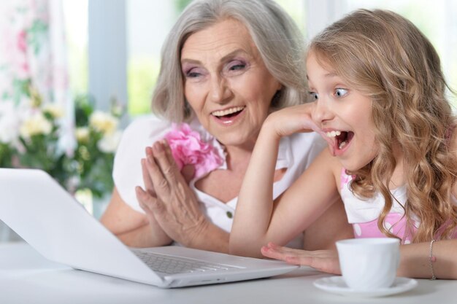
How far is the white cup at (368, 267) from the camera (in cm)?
109.6
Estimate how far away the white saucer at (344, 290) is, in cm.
111.0
